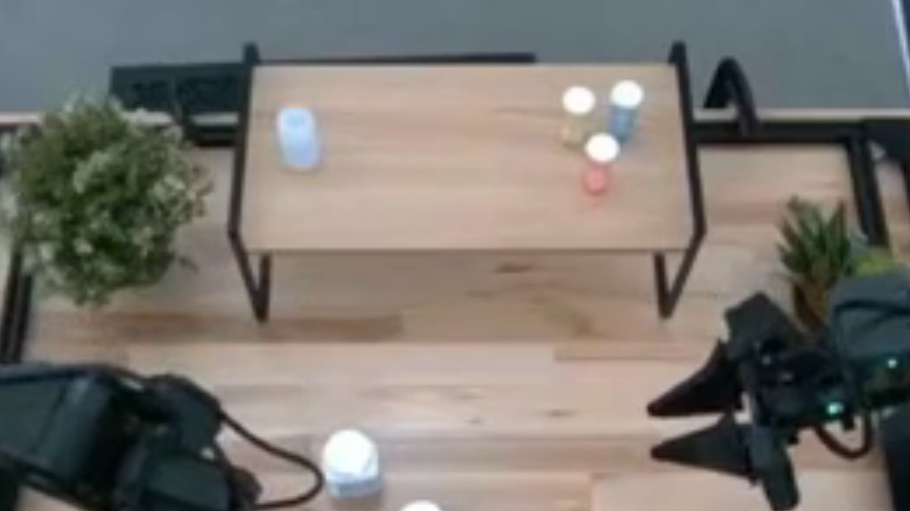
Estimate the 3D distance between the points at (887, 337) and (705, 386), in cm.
18.3
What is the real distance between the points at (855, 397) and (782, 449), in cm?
7.9
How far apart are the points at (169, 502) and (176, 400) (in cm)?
13.1
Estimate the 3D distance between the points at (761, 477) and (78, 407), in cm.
44.5
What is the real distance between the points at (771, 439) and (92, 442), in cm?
44.2
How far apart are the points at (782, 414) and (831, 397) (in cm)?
3.6
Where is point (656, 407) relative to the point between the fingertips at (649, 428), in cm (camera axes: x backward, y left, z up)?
-1.9, -0.9, 1.4
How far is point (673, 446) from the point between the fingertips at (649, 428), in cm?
4.1
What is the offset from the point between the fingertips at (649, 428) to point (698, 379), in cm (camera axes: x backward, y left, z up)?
-0.4, -3.9, 3.7
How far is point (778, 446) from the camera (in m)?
0.751
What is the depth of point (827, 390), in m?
0.789
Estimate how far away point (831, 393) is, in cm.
78.9
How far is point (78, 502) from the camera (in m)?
0.678
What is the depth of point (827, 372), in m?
0.782
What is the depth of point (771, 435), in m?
0.758
